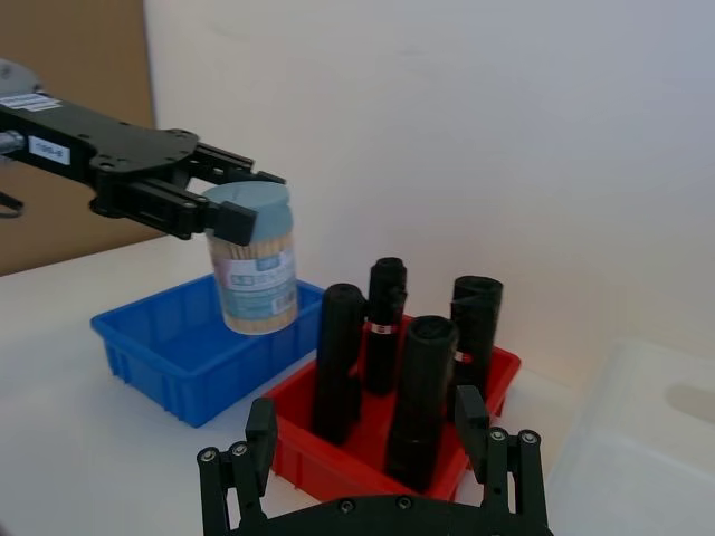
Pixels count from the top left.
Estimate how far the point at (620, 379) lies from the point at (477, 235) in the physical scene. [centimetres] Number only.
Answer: 22.7
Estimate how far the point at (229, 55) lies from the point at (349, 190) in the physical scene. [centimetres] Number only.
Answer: 30.6
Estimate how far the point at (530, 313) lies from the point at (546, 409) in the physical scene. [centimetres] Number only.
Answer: 11.7
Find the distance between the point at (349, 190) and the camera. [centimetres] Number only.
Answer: 65.7
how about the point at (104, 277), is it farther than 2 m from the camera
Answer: No.
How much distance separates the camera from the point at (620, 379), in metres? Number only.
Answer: 0.438
